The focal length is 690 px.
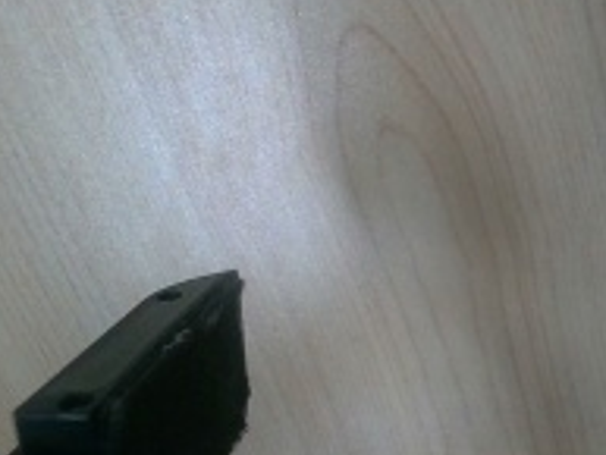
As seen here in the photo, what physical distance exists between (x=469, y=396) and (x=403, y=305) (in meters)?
0.03

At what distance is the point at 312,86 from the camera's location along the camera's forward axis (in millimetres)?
149

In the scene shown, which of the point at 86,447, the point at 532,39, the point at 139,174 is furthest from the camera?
the point at 139,174

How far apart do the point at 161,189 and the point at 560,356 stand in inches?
3.91

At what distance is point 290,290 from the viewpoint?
0.16m

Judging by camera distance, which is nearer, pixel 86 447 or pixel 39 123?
pixel 86 447

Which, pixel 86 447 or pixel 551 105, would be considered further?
pixel 551 105

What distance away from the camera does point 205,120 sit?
0.15 metres

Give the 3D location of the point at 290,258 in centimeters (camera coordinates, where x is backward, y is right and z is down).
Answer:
(-15.9, -0.2, 0.7)

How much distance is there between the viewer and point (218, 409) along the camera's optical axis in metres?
0.09

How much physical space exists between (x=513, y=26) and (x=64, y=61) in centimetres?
9.4

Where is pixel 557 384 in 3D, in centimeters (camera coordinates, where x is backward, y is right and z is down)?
(-15.6, 6.1, 3.8)

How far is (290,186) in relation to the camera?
15.5 cm

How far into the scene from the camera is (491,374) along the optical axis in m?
0.16

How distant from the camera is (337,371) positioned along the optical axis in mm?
164

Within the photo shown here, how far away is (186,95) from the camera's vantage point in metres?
0.15

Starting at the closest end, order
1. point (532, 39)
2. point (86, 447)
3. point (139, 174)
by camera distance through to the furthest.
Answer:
point (86, 447) → point (532, 39) → point (139, 174)

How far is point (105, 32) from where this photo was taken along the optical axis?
15.4cm

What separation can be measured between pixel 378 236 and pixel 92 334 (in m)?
0.07

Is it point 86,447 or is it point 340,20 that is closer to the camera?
point 86,447

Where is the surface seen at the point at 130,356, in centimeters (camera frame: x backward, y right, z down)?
(-7.6, -1.8, 1.4)

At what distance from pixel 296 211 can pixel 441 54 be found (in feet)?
0.15

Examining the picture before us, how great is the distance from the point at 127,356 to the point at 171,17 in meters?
0.09
